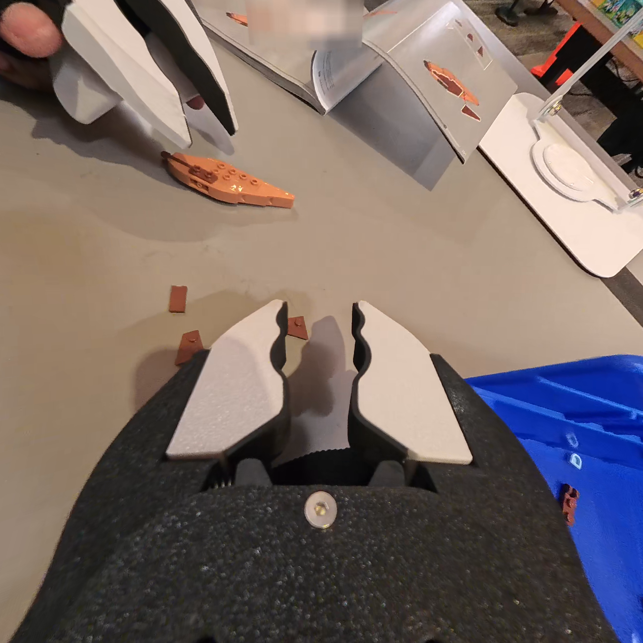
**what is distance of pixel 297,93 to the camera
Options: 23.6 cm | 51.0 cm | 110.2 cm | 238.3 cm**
23.6 cm

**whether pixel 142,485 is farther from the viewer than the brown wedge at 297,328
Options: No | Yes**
No

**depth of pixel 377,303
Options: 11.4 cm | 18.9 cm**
18.9 cm

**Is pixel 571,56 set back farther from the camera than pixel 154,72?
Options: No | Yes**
Yes

